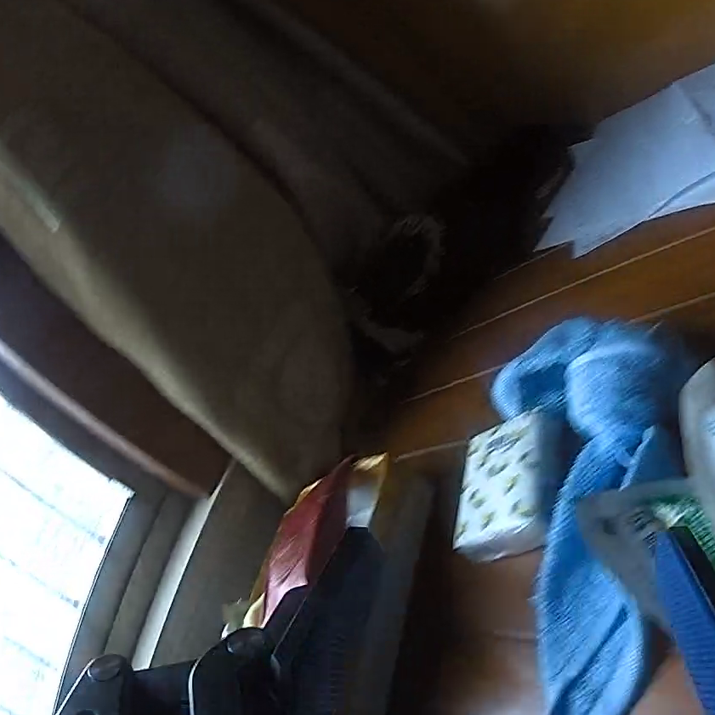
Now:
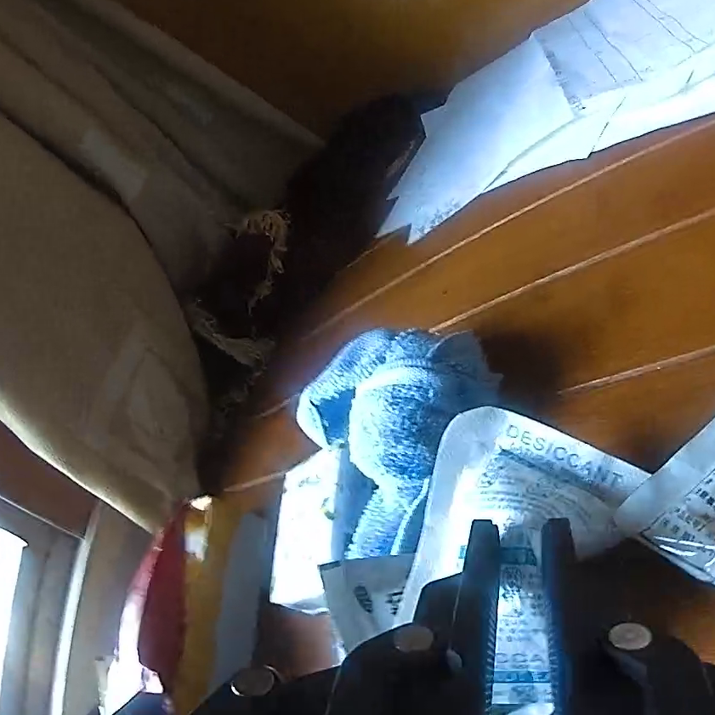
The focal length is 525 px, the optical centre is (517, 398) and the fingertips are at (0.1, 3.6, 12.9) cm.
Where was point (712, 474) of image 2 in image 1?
out of view
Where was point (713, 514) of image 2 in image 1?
out of view
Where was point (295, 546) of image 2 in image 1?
[489, 495]
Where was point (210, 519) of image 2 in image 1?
[383, 474]
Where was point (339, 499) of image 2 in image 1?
[543, 453]
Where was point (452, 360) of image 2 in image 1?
[666, 340]
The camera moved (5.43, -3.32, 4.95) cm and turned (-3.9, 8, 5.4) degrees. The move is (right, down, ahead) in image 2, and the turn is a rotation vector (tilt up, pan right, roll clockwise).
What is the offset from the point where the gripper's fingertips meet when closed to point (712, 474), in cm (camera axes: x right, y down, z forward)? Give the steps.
Same point in image 1: out of view, so can't triangulate
Estimated depth: about 13.2 cm
Right of the camera: about 5.2 cm
Down from the camera: about 2.0 cm
Offset = (right, down, depth) - fingertips = (5.2, 2.0, 13.2) - (0.1, 3.6, 12.9) = (5.1, -1.6, 0.3) cm
Between the fingers? no
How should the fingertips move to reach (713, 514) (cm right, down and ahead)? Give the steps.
Same point in image 1: out of view, so can't triangulate
Estimated depth: about 12.6 cm
Right of the camera: about 5.0 cm
Down from the camera: about 3.0 cm
Offset = (right, down, depth) - fingertips = (5.0, 3.0, 12.6) - (0.1, 3.6, 12.9) = (4.9, -0.6, -0.3) cm
Between the fingers? maybe
